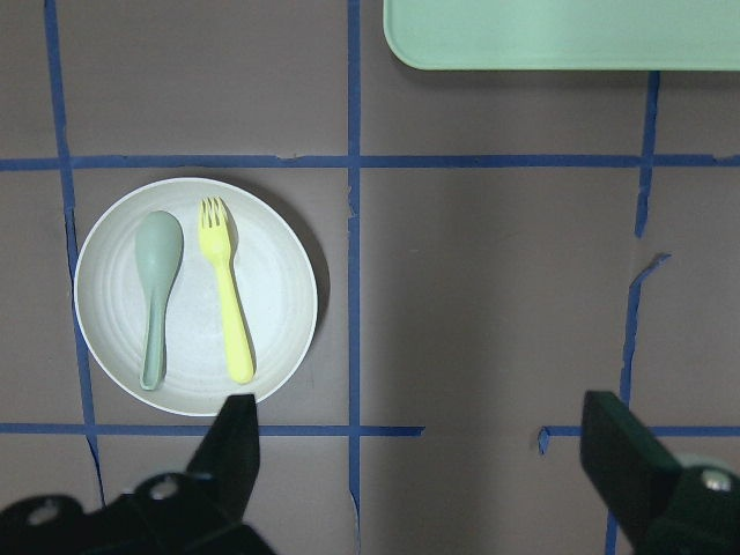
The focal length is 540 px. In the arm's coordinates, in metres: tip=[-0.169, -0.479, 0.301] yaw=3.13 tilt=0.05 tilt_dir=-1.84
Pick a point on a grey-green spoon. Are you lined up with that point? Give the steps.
Grey-green spoon: at (160, 231)
Where the gripper would land: (397, 266)
Gap right in the picture ≈ -0.193 m
Gap up in the picture ≈ 0.034 m
Picture right, in the arm's axes = (cos(yaw), sin(yaw)) = (cos(3.13), sin(3.13)) = (-1.000, 0.012)
Picture up, in the arm's axes = (-sin(yaw), cos(yaw)) = (-0.012, -1.000)
Move = gap right × picture right + gap up × picture up = -0.193 × (-1.000, 0.012) + 0.034 × (-0.012, -1.000) = (0.193, -0.036) m
New position = tip + move = (-0.169, -0.479) + (0.193, -0.036) = (0.024, -0.515) m
Length of the move = √(0.193² + (-0.036)²) = 0.196 m
Lined up (within 0.02 m)? 0.196 ≥ 0.02, so no
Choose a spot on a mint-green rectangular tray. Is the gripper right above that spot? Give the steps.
Mint-green rectangular tray: at (430, 34)
Where the gripper would land: (397, 266)
Gap right in the picture ≈ 0.029 m
Gap up in the picture ≈ 0.182 m
Picture right, in the arm's axes = (cos(yaw), sin(yaw)) = (cos(3.13), sin(3.13)) = (-1.000, 0.012)
Picture up, in the arm's axes = (-sin(yaw), cos(yaw)) = (-0.012, -1.000)
Move = gap right × picture right + gap up × picture up = 0.029 × (-1.000, 0.012) + 0.182 × (-0.012, -1.000) = (-0.031, -0.182) m
New position = tip + move = (-0.169, -0.479) + (-0.031, -0.182) = (-0.200, -0.661) m
Length of the move = √((-0.031)² + (-0.182)²) = 0.185 m
Lined up (within 0.02 m)? 0.185 ≥ 0.02, so no
